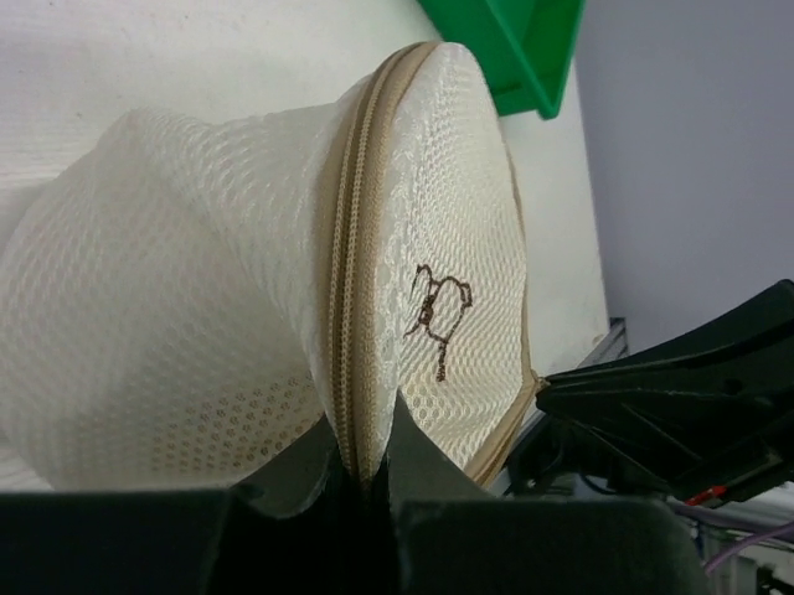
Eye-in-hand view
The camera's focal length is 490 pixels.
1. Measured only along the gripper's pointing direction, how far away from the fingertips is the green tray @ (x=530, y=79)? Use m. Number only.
0.344
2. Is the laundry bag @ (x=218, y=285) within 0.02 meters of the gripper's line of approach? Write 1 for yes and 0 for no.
0
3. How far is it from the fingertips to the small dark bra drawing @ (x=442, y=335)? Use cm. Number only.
2.7
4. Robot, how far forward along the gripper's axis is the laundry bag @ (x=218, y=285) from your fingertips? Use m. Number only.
0.011
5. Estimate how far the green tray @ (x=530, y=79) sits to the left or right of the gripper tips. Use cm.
12.0 right
